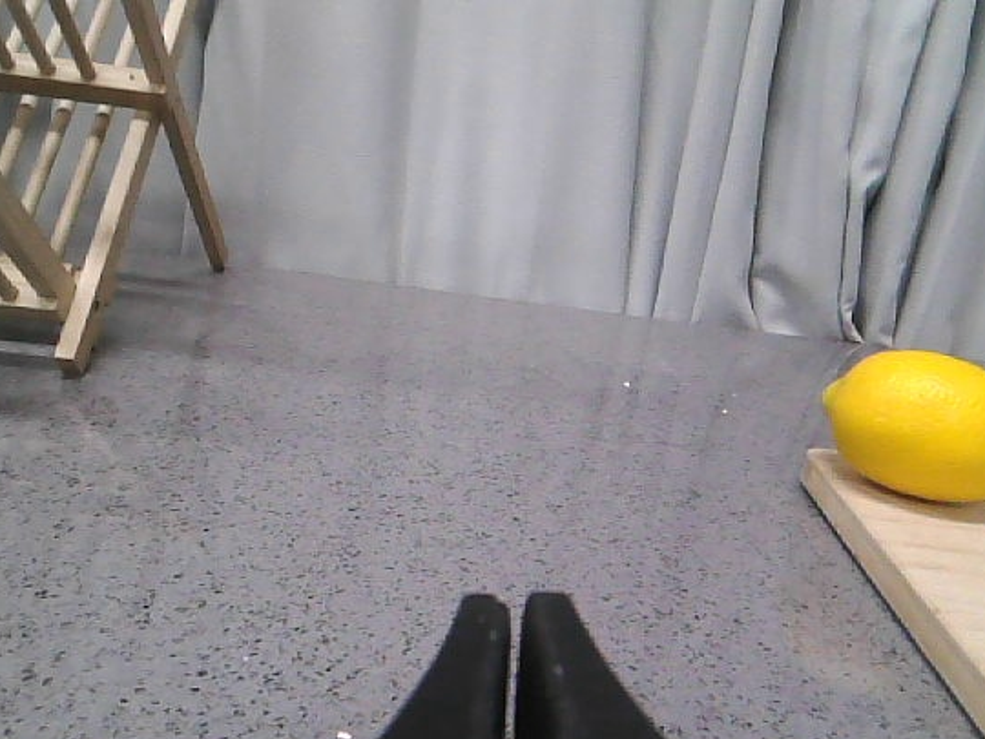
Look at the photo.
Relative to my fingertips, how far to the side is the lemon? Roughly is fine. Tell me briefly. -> Best guess: 7 inches right.
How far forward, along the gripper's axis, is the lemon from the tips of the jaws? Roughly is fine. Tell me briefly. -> 10 inches.
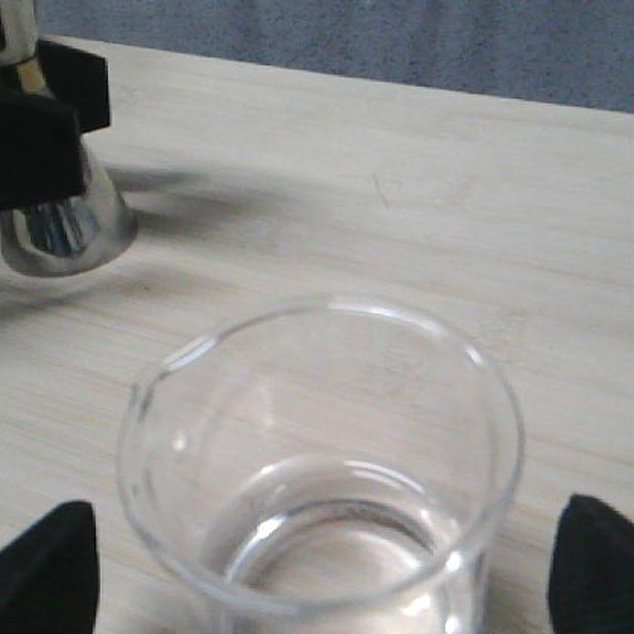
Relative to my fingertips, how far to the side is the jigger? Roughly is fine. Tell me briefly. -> Best guess: 3 inches left.
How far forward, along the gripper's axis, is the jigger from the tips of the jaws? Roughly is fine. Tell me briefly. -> 4 inches.
